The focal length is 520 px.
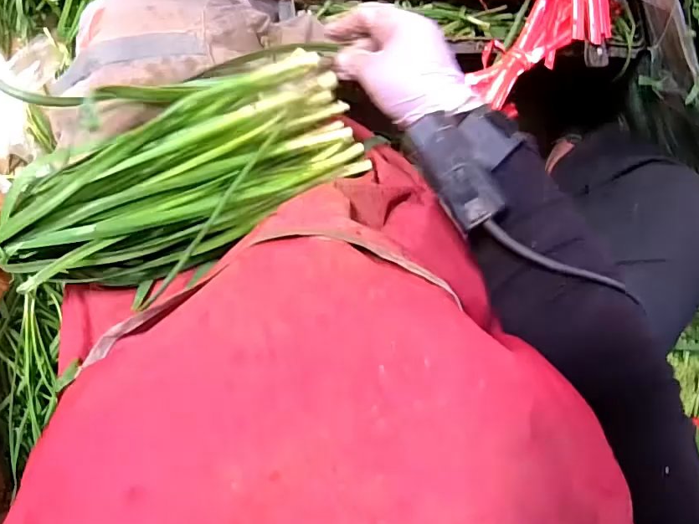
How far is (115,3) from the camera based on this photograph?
0.36 metres

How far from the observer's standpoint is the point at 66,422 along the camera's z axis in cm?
20.7

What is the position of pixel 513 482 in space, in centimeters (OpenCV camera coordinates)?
(6.5, 8.2, 17.7)

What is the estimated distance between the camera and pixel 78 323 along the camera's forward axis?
14.42 inches

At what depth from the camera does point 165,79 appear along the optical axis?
342mm

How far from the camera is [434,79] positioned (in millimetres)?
333

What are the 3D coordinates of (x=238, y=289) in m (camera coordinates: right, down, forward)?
(-0.056, 0.014, 0.259)

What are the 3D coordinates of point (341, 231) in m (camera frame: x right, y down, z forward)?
(-0.005, -0.018, 0.299)

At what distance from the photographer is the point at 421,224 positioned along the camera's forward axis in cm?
37.6

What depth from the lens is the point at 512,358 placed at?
0.21 meters

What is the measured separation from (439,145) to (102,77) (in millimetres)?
249

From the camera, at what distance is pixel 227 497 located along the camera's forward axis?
0.560 ft

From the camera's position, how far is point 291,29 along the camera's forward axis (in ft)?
1.39
